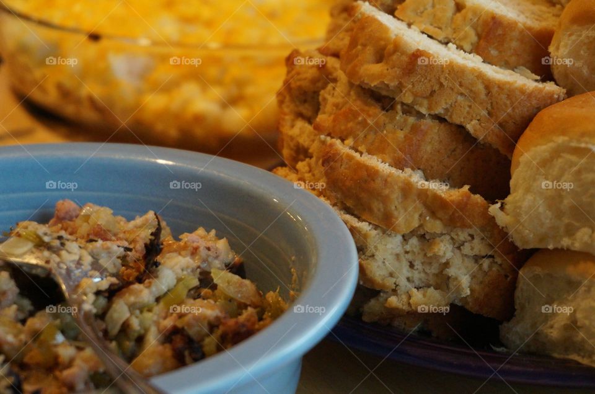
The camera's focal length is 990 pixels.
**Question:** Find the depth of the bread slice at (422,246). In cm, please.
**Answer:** The camera is 35.5 cm from the bread slice at (422,246).

